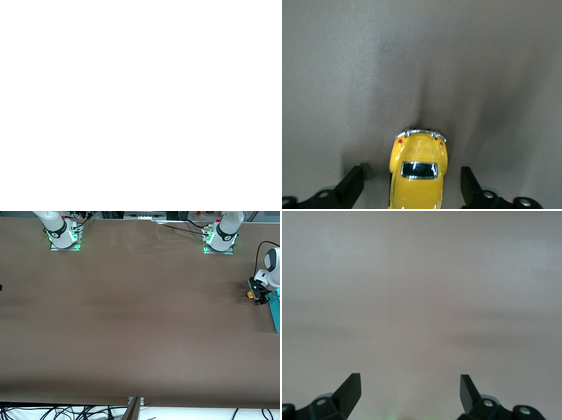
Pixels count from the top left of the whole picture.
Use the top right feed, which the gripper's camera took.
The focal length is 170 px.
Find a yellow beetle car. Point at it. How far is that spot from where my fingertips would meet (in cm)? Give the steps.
Where the fingertips would meet: pixel (412, 170), depth: about 16.4 cm
Yellow beetle car: pixel (418, 172), depth: about 12.1 cm
Ahead = object depth - fingertip depth = 12.1 - 16.4 = -4.3 cm
Right of the fingertips: about 0.7 cm
Down from the fingertips: about -1.5 cm
Total distance = sqrt(ahead^2 + right^2 + down^2) = sqrt((-4.3)^2 + 0.7^2 + (-1.5)^2) = 4.6 cm
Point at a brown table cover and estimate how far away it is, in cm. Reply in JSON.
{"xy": [422, 65], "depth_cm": 13.5}
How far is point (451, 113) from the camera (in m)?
0.145
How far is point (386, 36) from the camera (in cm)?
12.9
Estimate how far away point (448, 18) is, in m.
0.130
